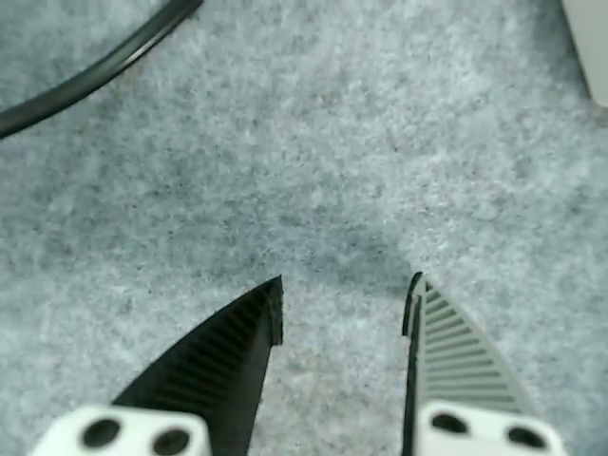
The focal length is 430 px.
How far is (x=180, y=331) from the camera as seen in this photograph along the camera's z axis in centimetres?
13.3

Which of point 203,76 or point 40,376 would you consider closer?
point 203,76

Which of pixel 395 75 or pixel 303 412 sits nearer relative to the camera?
pixel 395 75

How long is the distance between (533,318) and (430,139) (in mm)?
62

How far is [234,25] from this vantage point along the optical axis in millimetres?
106

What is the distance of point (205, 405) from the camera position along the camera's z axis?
0.273 feet

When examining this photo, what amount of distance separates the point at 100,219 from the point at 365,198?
75mm

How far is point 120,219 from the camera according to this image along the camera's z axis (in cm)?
12.3

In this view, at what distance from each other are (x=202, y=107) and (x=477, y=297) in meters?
0.093

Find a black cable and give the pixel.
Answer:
(95, 67)

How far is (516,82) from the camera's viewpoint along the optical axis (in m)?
0.108

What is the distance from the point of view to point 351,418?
140 millimetres

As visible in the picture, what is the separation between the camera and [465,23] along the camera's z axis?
0.104 meters

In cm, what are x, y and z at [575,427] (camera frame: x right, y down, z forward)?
(8.7, 6.4, 13.7)

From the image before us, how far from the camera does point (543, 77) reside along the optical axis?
10.7cm

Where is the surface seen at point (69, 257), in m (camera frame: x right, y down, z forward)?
(-0.069, 0.009, 0.127)

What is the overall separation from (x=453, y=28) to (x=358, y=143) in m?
0.035

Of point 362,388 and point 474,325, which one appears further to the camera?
point 362,388
